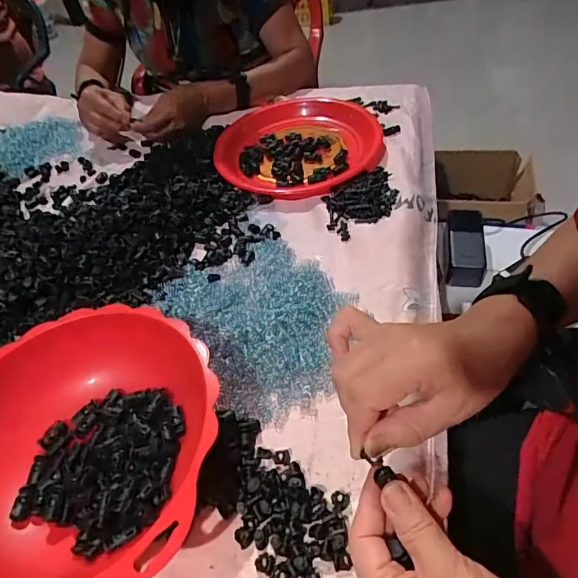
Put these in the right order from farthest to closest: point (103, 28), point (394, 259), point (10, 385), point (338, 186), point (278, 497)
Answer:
1. point (103, 28)
2. point (338, 186)
3. point (394, 259)
4. point (10, 385)
5. point (278, 497)

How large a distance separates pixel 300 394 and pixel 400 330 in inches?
6.61

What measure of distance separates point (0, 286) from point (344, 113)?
581mm

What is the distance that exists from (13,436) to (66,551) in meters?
0.121

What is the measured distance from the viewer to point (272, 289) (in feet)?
1.692

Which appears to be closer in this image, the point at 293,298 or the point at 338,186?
the point at 293,298

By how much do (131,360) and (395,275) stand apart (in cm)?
29.7

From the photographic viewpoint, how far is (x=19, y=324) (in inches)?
21.03

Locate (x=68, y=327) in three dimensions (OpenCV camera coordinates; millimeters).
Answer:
(-213, 37, 439)

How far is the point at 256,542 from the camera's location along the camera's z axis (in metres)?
0.350

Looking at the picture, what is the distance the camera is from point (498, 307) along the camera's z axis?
0.328 metres

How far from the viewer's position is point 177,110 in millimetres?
774

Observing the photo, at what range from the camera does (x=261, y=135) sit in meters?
0.759

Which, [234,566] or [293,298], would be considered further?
[293,298]

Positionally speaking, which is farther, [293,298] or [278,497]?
[293,298]

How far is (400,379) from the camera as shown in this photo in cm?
26.9

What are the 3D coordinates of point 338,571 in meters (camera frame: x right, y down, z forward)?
(0.036, 0.206, 0.332)

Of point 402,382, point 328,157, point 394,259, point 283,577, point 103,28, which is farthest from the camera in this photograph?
point 103,28

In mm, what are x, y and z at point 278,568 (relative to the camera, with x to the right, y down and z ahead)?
(-7, 206, 335)

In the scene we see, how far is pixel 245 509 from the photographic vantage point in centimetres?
36.4

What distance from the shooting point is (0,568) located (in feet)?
1.090

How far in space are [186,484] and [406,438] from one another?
15.8 centimetres

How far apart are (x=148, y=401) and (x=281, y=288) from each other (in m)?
0.182
